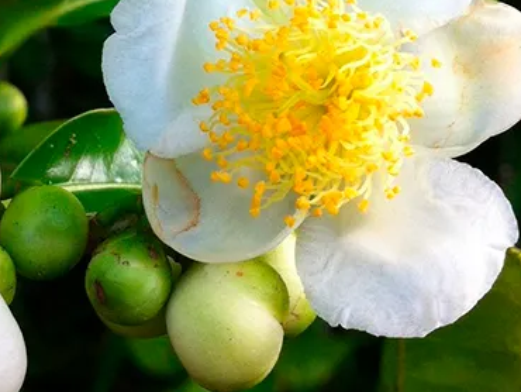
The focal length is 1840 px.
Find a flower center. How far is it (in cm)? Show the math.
Location: (311, 102)
Endpoints: (230, 181), (387, 23)
Apparent size = sqrt((387 - 230)^2 + (181 - 23)^2) = 223 px
Actual size ≈ 1.9 cm
Distance = focal length * actual size / apparent size = 1840 * 1.9 / 223 = 15.7 cm
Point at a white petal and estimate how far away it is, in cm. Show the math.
Location: (407, 251)
Endpoints: (309, 296), (509, 206)
Apparent size = sqrt((509 - 309)^2 + (296 - 206)^2) = 219 px
Actual size ≈ 1.8 cm
Distance = focal length * actual size / apparent size = 1840 * 1.8 / 219 = 15.1 cm
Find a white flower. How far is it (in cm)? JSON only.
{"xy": [333, 109], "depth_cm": 15.6}
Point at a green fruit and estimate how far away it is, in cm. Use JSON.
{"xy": [44, 231], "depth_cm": 15.0}
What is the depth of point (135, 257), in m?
0.15
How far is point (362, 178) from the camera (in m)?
0.16
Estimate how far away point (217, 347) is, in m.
0.15
